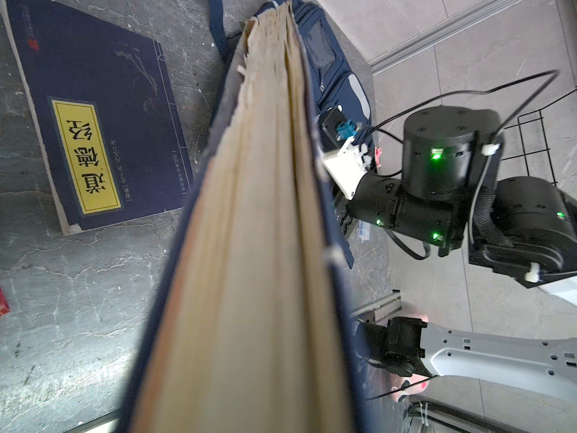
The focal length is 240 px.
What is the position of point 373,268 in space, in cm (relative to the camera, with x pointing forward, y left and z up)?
(66.5, -22.7, -12.9)

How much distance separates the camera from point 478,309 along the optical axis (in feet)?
2.172

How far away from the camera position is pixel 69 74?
0.197 meters

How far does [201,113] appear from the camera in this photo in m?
0.314

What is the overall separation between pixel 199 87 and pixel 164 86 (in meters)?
0.054

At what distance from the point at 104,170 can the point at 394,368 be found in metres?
0.518

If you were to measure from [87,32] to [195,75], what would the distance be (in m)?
0.120

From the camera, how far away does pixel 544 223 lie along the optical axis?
7.85 inches

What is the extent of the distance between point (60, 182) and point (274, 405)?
0.228 m

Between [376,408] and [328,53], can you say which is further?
[376,408]

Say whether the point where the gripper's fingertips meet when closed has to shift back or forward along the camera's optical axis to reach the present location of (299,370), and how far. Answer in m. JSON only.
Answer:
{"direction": "forward", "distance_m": 0.049}

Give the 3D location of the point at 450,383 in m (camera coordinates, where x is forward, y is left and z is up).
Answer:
(0.694, -0.438, -0.421)

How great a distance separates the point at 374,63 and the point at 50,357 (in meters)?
1.021

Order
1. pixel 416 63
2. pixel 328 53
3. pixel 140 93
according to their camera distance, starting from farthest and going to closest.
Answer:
pixel 416 63 > pixel 328 53 > pixel 140 93

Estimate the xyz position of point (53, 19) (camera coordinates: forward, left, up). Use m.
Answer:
(0.191, 0.201, 0.158)

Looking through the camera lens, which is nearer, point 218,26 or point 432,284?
point 218,26

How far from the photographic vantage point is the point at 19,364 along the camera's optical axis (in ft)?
0.587

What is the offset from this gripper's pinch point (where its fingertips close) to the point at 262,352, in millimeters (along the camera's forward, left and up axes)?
(49, 10, -28)

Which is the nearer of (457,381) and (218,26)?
(218,26)

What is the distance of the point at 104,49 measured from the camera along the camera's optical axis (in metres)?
0.223

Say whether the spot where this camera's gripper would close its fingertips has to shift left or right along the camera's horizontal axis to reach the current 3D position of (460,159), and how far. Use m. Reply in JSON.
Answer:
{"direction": "right", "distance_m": 0.141}

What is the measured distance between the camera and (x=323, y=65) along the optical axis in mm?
451

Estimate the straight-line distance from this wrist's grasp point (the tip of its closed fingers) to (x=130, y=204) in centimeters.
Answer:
20.8

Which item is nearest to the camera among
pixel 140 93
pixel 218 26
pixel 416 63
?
pixel 140 93

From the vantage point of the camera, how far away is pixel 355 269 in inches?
23.29

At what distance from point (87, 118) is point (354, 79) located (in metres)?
0.506

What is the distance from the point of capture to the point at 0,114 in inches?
7.01
